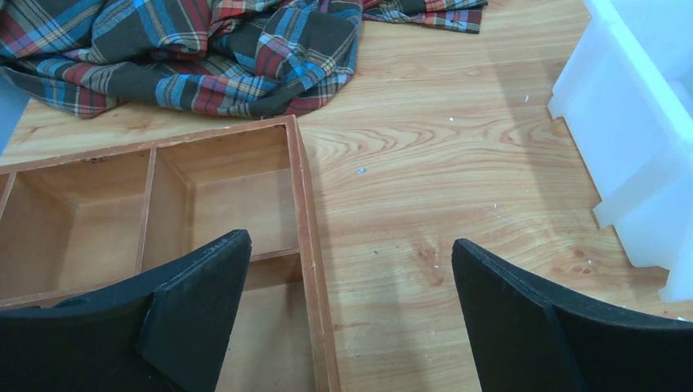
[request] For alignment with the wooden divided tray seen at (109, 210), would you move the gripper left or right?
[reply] left
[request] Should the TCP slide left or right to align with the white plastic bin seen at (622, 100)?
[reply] right
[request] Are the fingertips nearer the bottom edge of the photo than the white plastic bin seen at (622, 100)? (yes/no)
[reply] yes
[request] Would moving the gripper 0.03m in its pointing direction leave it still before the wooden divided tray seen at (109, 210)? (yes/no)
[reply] yes
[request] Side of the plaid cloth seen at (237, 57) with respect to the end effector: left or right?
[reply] left
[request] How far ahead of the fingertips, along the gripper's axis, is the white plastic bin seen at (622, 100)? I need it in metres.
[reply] 0.091m
